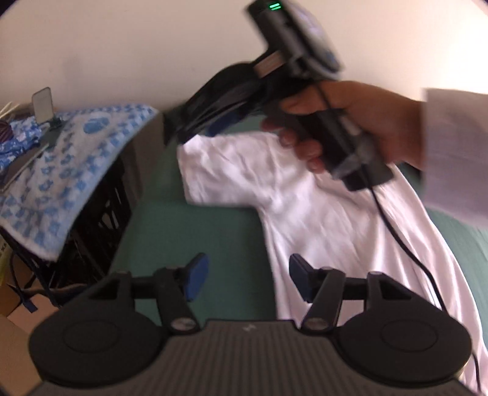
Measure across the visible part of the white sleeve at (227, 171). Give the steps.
Physical size ≈ 15.5 cm
Opposite edges: (181, 174), (277, 168)
Size in the image = √((277 − 181)² + (174 − 168)²) = 96 px
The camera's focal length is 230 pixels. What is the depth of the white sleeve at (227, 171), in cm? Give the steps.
Distance = focal length × physical size / size in the image = 230 × 15.5 / 96 = 37.1 cm
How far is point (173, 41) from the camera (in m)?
0.481
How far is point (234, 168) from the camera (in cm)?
35.0
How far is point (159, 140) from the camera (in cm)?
70.4
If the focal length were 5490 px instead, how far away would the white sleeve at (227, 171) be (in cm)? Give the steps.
Distance = focal length × physical size / size in the image = 5490 × 15.5 / 96 = 886.4 cm
